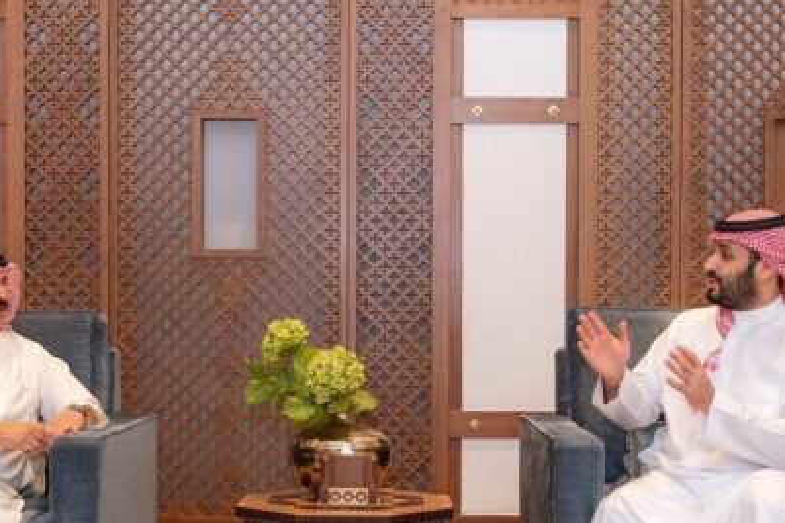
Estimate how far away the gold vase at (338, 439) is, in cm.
408.2
